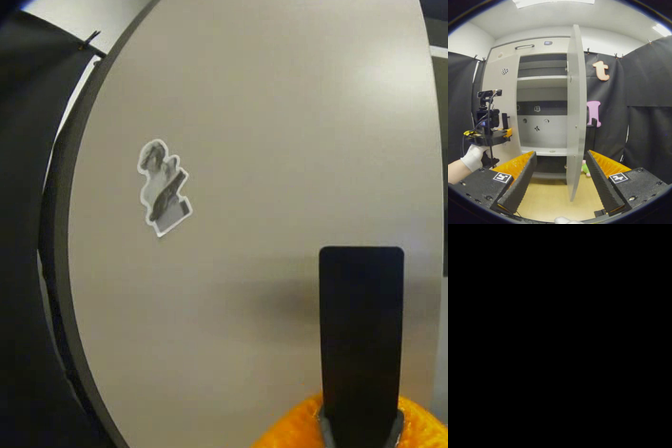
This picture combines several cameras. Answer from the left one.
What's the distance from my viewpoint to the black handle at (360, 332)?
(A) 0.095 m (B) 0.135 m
A
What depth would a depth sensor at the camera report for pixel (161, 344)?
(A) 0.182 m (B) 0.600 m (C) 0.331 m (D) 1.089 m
A
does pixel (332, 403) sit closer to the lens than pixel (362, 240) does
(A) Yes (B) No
A
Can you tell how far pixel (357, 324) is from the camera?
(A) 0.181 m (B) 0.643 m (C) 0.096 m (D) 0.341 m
C
